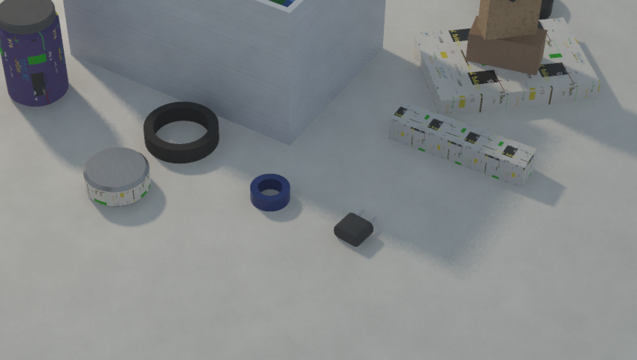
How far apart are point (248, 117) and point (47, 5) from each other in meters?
0.310

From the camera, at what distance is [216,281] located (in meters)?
1.561

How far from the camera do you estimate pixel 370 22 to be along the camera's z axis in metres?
1.835

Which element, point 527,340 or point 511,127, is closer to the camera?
point 527,340

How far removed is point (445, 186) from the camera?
1.692 m

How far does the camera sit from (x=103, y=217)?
5.377ft

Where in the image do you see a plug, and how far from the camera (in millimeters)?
(354,229), 1603 millimeters

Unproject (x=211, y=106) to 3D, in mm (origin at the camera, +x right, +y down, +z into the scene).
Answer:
(-149, -102, 1787)

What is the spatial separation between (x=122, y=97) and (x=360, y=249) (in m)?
0.442

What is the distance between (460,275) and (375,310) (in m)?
0.121

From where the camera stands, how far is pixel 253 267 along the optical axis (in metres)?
1.580

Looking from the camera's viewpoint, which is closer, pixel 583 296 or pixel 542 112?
pixel 583 296

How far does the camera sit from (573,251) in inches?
63.31

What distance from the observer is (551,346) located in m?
1.494

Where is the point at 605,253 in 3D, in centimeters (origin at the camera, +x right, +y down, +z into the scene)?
(35.9, 9.2, 160.7)

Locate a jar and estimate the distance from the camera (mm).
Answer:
(32, 52), 1728 mm

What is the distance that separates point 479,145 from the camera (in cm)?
169.7

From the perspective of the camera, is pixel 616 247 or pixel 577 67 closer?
pixel 616 247

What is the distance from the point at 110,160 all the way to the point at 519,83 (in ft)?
1.906
